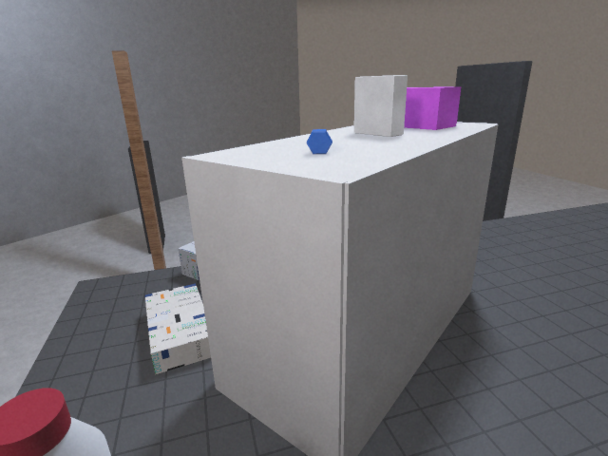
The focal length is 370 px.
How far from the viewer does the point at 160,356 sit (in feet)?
1.780

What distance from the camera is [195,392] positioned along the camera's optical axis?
1.691 feet

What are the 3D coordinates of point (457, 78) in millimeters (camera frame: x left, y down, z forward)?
(-1005, -980, 2405)

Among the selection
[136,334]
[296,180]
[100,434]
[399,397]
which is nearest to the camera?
[100,434]

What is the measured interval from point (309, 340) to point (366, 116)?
0.336 m

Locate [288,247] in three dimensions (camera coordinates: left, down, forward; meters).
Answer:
(0.014, 0.018, 0.339)

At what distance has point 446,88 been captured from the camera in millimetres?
561

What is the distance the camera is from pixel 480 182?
610 mm

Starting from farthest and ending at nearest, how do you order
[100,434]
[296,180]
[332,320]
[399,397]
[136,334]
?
[136,334], [399,397], [332,320], [296,180], [100,434]

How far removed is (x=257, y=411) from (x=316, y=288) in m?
0.234

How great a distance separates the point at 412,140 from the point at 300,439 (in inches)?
15.41

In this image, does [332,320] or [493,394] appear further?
[493,394]

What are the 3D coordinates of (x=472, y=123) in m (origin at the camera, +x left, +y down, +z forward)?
(-0.293, -0.181, 0.638)

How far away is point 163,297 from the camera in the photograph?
0.675 m

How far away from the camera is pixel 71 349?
60.9 centimetres

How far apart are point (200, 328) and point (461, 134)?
19.29 inches

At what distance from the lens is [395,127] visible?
1.683 ft

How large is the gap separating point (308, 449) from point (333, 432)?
2.49 inches

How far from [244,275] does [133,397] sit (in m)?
0.279

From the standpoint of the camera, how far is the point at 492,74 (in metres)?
2.127

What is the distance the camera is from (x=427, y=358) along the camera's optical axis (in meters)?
0.567

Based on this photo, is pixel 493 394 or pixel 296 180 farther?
pixel 493 394

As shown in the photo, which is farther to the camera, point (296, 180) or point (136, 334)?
point (136, 334)
